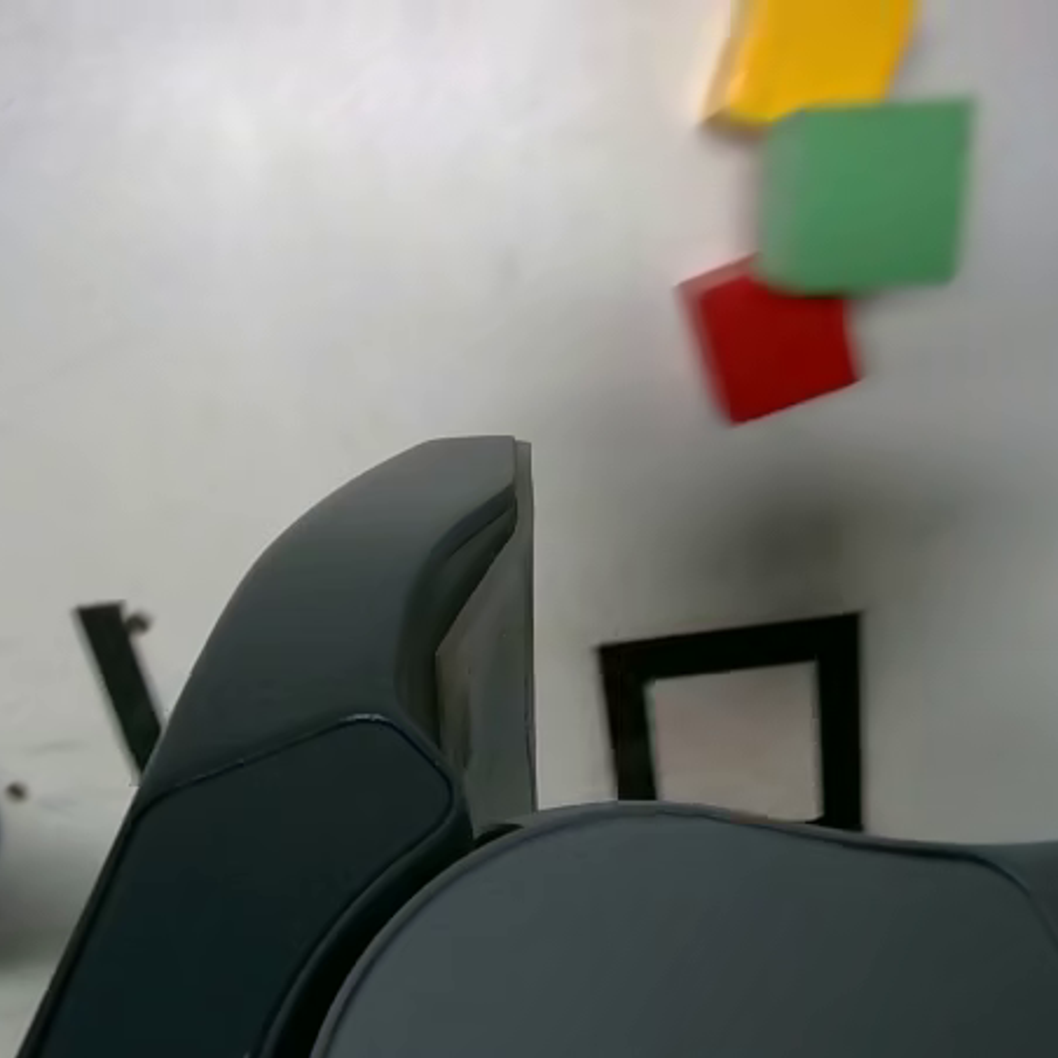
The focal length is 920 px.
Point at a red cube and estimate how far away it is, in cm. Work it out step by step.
Location: (768, 342)
Edges: (700, 356), (848, 306)
Size in the image = √((848 - 700)² + (356 - 306)²) = 156 px
Real size ≈ 4.4 cm
Distance from the camera = focal length · real size / size in the image = 920 · 4.4 / 156 = 25.9 cm
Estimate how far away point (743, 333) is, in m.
0.27
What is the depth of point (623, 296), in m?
0.29
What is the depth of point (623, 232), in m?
0.28
